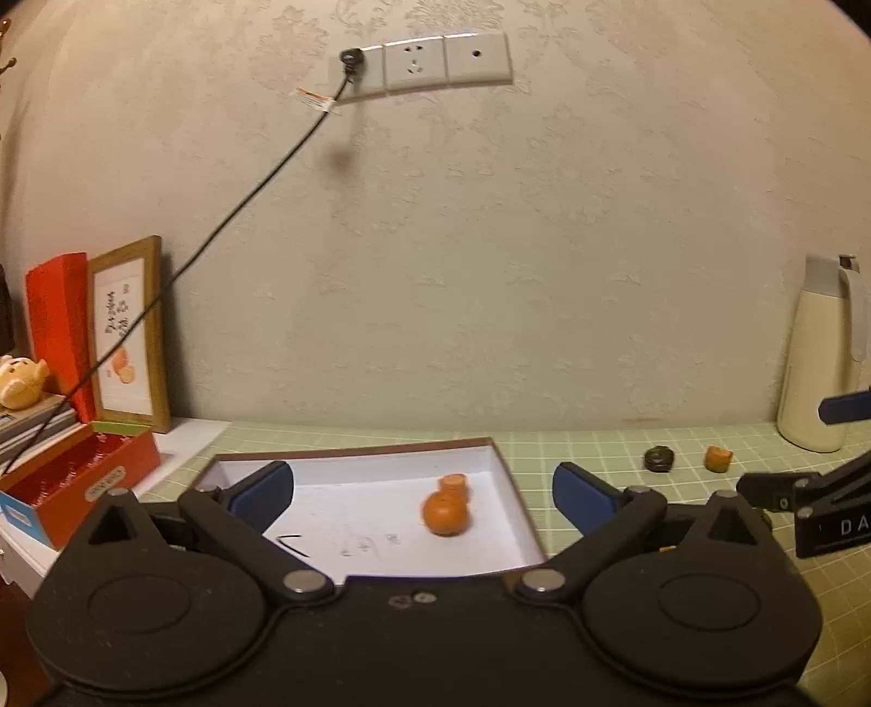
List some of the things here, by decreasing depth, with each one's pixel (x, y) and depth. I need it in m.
- orange fruit: [120, 359]; 0.614 m
- wooden picture frame: [130, 387]; 0.612 m
- white wall socket: [370, 81]; 0.468 m
- white wall socket: [418, 62]; 0.449 m
- black power plug: [353, 59]; 0.439 m
- white wall socket: [471, 57]; 0.437 m
- dark brown round object: [657, 458]; 0.412 m
- small orange-brown object: [454, 483]; 0.395 m
- small orange-brown object: [717, 459]; 0.384 m
- small orange-brown object: [443, 513]; 0.342 m

